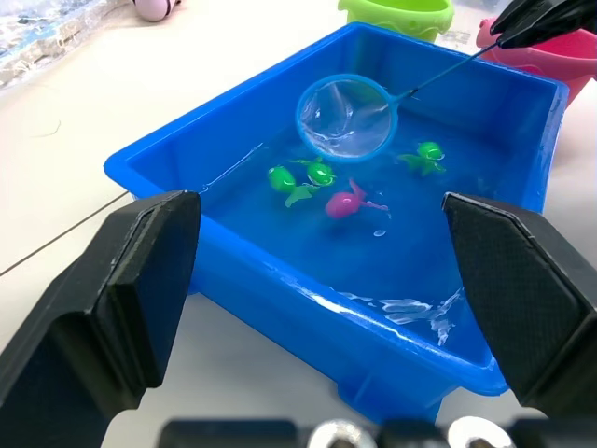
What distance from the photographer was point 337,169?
0.881ft

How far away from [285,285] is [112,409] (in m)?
0.071

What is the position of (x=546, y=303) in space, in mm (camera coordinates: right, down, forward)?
(42, 14, 61)

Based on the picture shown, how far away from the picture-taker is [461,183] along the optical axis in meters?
0.275

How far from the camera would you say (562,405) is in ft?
0.200

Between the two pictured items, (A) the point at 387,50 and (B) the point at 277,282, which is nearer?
(B) the point at 277,282

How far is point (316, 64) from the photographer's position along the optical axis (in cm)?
27.6

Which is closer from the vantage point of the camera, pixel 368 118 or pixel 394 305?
pixel 394 305

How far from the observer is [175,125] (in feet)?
0.630

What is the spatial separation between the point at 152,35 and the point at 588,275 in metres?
0.518

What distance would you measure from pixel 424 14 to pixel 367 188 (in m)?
0.178

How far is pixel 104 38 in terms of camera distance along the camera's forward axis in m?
0.434

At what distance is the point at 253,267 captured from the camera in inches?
5.20

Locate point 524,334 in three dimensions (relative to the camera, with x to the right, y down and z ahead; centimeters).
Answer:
(4.2, 2.1, 6.6)

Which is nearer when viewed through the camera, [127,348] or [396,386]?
[127,348]

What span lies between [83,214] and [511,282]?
0.825 ft

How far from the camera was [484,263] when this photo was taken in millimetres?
78

